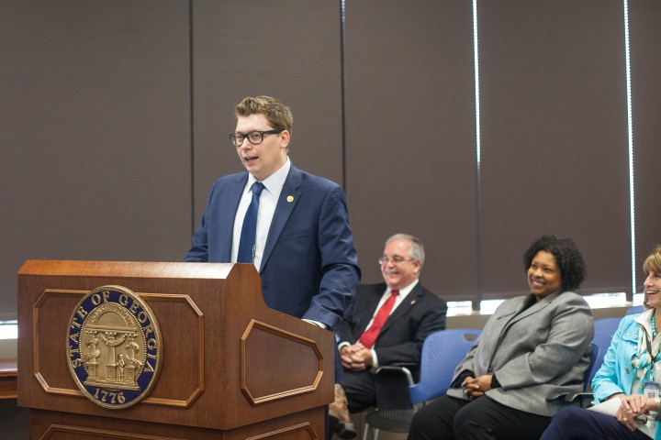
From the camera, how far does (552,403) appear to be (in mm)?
3576

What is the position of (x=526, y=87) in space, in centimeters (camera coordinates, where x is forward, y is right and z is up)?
(552, 143, 97)

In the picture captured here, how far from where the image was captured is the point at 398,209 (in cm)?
509

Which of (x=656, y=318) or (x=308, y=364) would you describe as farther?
(x=656, y=318)

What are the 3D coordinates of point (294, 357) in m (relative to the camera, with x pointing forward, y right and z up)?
(2.09, -0.10, -0.38)

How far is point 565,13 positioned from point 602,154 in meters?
1.09

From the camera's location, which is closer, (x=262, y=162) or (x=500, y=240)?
(x=262, y=162)

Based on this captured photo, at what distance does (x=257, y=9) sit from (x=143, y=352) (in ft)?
10.8

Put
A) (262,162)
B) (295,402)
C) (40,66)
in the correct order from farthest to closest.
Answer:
(40,66) → (262,162) → (295,402)

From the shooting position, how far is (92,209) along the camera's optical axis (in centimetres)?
433

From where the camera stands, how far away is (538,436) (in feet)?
11.7

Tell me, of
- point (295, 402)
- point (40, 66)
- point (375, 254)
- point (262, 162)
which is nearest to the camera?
point (295, 402)

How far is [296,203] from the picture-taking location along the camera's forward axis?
2.50m

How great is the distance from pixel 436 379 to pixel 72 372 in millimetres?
2601

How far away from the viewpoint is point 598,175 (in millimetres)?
5691

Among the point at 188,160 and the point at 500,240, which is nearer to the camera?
the point at 188,160

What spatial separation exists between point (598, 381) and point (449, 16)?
2924 mm

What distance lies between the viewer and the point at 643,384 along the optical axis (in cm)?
317

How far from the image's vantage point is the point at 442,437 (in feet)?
12.4

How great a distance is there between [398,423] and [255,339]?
7.85 ft

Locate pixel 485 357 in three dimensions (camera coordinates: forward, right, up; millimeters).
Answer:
(3855, 786, -697)

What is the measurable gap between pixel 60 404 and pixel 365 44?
3.59 m

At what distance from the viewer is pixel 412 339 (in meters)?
4.53
